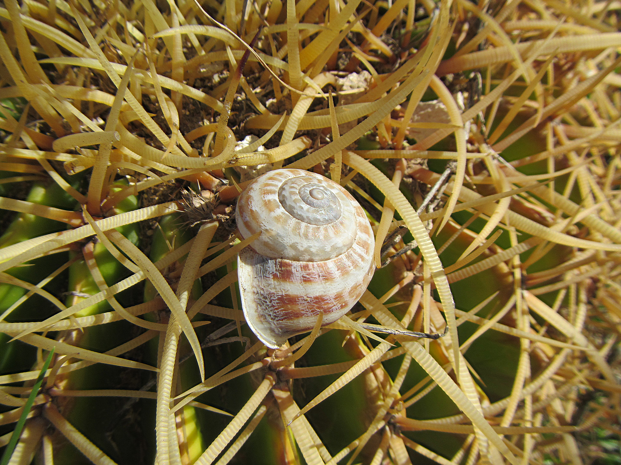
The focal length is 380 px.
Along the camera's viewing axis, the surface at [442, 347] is 3 in out.
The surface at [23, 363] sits 3 in from the camera.
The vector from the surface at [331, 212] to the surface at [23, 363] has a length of 3 in.
